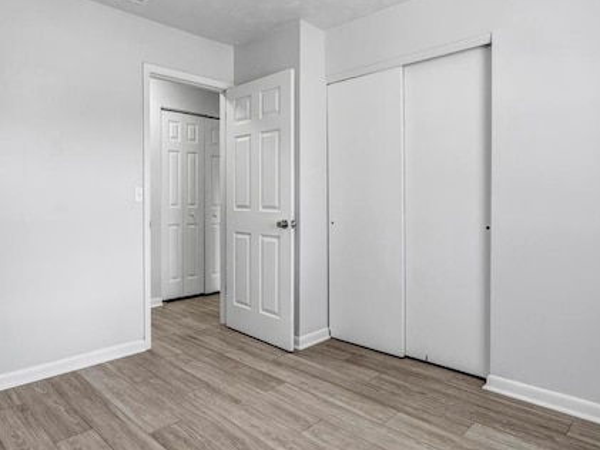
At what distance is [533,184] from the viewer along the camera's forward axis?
2552 millimetres

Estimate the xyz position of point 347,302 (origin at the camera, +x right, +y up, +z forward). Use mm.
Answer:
(353, -619, 3435)

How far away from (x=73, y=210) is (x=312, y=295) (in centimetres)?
192

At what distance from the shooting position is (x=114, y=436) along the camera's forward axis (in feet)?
6.38

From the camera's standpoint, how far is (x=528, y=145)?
8.38 ft

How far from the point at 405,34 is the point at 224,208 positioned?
200 cm

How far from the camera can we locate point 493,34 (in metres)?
2.63

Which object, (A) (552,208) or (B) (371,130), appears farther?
(B) (371,130)

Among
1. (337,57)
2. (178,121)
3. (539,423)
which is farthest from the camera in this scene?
(178,121)

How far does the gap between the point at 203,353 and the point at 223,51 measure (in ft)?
8.39

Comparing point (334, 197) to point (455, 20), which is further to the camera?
point (334, 197)

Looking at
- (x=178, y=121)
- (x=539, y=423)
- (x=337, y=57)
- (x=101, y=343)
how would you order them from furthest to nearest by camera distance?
1. (x=178, y=121)
2. (x=337, y=57)
3. (x=101, y=343)
4. (x=539, y=423)

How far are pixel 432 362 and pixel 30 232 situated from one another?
9.33ft

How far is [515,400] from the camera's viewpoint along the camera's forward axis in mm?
2597

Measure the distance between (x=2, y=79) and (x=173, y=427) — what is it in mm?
2251

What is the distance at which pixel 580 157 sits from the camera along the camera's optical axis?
2.41 metres

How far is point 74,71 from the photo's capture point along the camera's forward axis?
2564 mm

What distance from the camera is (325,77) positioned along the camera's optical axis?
3.42 m

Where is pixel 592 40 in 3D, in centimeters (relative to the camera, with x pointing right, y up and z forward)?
(149, 97, 235)

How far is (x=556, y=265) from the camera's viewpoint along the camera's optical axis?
2512 mm

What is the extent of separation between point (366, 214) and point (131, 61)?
7.00 feet

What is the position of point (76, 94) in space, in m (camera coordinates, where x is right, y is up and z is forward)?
(-1.53, 0.89, 2.58)
